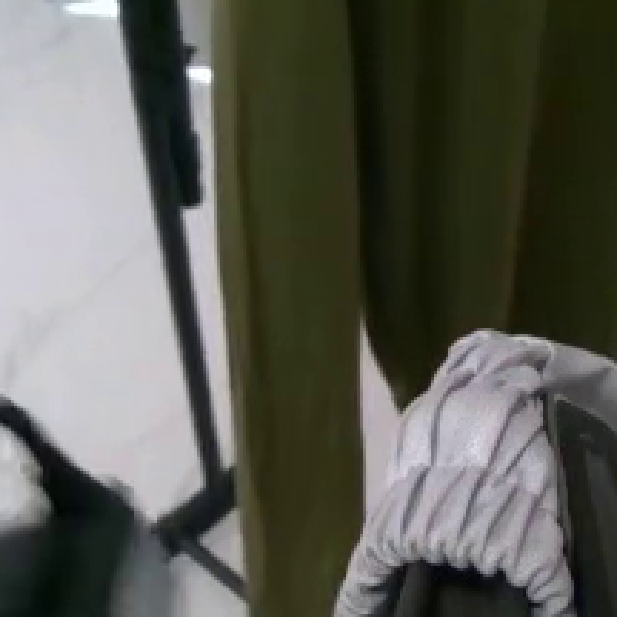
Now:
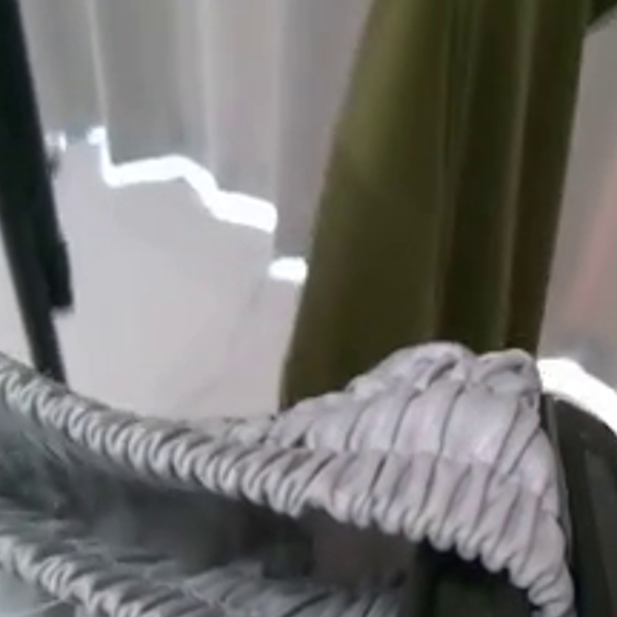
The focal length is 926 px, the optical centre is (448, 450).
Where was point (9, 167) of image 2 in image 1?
[152, 56]
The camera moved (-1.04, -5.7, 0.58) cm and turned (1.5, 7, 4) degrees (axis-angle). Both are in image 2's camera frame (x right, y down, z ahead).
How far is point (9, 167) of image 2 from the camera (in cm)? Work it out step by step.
Same point in image 1: (152, 56)
Lens distortion: small
Without the rotation = (152, 56) rotated by (-1.5, -7, -4) degrees = (-2, 92)
Parallax in y = 92 − 167 = -75 px
Pixels from centre = 92 − 450 = -358 px
Depth = (focal length × move down − pixels from centre × move ahead) / parallax = (926 × (-5.7) − (-358) × 0.58) / (-75) = (-5278.2 − (-207.64)) / (-75) = -5070.56 / (-75) = 67.6 cm
